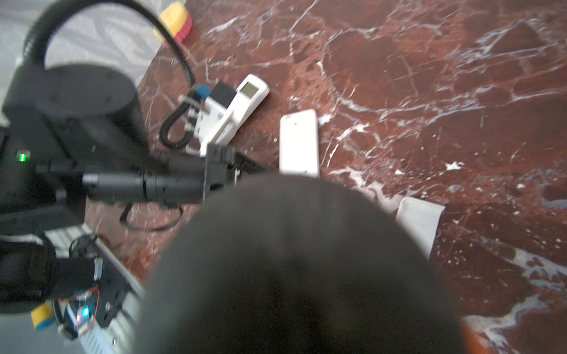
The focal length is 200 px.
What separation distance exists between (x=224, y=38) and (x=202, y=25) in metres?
0.111

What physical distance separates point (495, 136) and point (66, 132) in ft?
1.234

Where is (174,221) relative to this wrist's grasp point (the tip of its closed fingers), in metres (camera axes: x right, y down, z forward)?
(-0.172, 0.017, 0.245)

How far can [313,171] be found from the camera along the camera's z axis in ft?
0.830

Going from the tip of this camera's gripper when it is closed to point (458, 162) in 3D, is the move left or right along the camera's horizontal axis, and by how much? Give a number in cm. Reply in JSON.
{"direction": "right", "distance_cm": 19.4}

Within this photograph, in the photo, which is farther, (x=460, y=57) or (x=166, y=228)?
(x=166, y=228)

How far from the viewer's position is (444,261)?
0.626 feet

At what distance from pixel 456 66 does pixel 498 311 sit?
0.802ft

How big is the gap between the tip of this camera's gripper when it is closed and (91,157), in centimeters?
16.9

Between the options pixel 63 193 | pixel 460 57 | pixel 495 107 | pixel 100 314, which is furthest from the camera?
pixel 100 314

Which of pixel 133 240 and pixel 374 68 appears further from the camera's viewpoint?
pixel 133 240

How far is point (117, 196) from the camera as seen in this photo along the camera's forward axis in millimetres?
196

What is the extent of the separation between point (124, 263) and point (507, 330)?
19.90 inches

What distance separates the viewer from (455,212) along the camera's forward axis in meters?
0.199

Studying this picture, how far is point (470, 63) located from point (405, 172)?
0.146m

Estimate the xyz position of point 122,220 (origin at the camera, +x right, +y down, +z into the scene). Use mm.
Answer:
(-277, 71, 360)

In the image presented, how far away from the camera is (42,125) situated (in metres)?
0.132

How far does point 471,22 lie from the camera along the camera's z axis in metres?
0.248

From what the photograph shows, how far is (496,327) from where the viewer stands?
166 millimetres

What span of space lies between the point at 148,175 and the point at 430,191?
29.2 centimetres

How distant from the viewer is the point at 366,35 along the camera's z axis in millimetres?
305

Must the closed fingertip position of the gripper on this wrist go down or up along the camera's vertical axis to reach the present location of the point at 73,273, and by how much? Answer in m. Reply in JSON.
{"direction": "down", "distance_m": 0.094}

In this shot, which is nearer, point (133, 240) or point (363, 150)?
point (363, 150)

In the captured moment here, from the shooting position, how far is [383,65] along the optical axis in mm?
278

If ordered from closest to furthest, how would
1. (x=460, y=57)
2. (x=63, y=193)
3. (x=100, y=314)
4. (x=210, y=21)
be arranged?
(x=63, y=193) → (x=460, y=57) → (x=100, y=314) → (x=210, y=21)

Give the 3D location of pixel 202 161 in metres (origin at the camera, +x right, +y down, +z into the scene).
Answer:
(-0.081, -0.017, 0.219)

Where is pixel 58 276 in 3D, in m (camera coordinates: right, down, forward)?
(-0.337, 0.142, 0.307)
